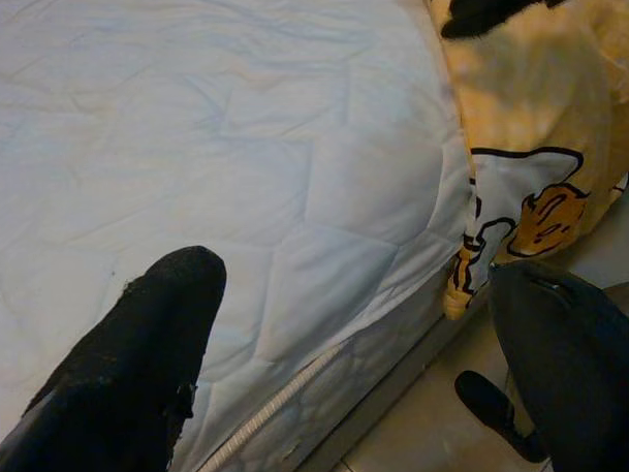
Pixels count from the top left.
The straight-line distance between the surface at <74, 129> and the surface at <339, 231> is 0.295 meters.
The straight-line distance between the surface at <586, 419> and the surface at <219, 245> is 0.291 meters.
The straight-line distance between the surface at <238, 219> and the surface at <247, 291> is 0.061 meters.
